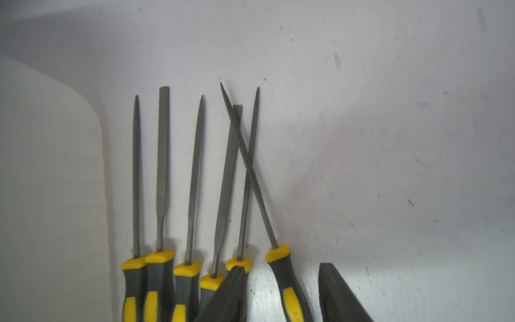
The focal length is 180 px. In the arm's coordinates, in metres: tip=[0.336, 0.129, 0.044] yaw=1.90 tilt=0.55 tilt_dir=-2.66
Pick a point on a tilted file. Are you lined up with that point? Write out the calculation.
Tilted file: at (290, 278)
Spot straight below the gripper: (279, 250)
Error right in the picture: about 0.007 m
Error up in the picture: about -0.017 m
Picture right, in the arm's axes = (cos(yaw), sin(yaw)) = (cos(1.90), sin(1.90)) = (-0.323, 0.946)
Picture up, in the arm's axes = (-sin(yaw), cos(yaw)) = (-0.946, -0.323)
Move = error right * picture right + error up * picture up = 0.007 * (-0.323, 0.946) + (-0.017) * (-0.946, -0.323) = (0.014, 0.012) m
Goal = tip + move = (0.336, 0.129) + (0.014, 0.012) = (0.350, 0.141) m
Length of the move = sqrt(0.014^2 + 0.012^2) = 0.018 m
Lined up (within 0.02 m)? 0.018 < 0.02, so yes
